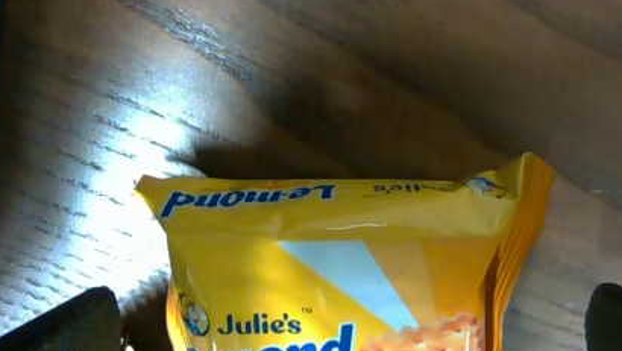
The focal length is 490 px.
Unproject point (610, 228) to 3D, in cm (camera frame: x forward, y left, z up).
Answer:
(10.4, -6.6, -1.2)

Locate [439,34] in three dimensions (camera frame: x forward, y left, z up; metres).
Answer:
(0.093, -0.025, 0.028)

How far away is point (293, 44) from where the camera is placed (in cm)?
9.7

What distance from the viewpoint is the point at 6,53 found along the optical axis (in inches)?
4.05

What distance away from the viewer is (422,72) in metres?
0.096

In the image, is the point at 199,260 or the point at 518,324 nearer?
the point at 199,260

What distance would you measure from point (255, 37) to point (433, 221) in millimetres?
49

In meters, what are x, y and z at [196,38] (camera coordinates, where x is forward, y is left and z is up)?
(0.098, 0.023, 0.027)

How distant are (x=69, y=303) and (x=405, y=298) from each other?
5.7 cm

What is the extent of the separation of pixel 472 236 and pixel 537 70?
37mm

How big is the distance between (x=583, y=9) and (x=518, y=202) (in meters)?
0.040

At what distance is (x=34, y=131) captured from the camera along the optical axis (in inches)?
4.29

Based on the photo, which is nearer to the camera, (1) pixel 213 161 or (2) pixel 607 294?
(2) pixel 607 294

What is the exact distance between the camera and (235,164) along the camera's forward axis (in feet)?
0.352

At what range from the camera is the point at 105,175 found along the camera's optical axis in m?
0.111

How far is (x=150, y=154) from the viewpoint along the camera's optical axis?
108 mm

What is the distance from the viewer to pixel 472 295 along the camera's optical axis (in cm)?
8.5

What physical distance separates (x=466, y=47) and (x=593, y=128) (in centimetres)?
3.2

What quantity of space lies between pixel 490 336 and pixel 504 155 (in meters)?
0.036

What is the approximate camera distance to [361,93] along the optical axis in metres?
0.099
